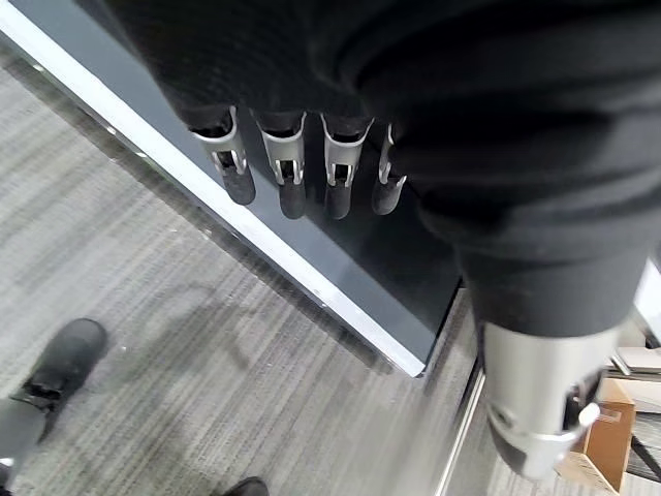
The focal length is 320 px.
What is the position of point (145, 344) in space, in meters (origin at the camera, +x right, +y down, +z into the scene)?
(-0.302, 0.122, 0.508)

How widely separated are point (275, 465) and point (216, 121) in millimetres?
601

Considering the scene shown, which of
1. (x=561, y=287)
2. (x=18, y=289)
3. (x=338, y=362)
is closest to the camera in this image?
(x=561, y=287)

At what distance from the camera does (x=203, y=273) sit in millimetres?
553

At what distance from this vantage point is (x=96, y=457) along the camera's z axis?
471 millimetres

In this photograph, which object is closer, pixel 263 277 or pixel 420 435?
pixel 263 277

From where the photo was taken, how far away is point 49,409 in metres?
0.431

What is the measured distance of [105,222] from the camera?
0.502m

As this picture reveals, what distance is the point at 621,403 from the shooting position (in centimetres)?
81.0

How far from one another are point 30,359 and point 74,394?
0.251ft

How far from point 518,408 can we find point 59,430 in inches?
24.19

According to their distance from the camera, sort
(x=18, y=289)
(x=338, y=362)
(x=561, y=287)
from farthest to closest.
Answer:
(x=338, y=362)
(x=18, y=289)
(x=561, y=287)

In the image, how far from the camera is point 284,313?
0.600 meters

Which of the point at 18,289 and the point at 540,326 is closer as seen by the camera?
the point at 540,326

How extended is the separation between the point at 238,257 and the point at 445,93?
22.20 inches

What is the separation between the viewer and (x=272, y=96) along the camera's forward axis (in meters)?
0.072

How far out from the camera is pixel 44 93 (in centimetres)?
48.5

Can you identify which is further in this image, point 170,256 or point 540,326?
point 170,256

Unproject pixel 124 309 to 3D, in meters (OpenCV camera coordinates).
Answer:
(-0.329, 0.066, 0.502)

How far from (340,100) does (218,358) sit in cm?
55.1

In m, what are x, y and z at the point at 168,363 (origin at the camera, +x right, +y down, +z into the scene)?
(-0.270, 0.155, 0.519)

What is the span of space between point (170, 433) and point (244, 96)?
583 millimetres

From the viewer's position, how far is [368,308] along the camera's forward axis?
1.671 ft
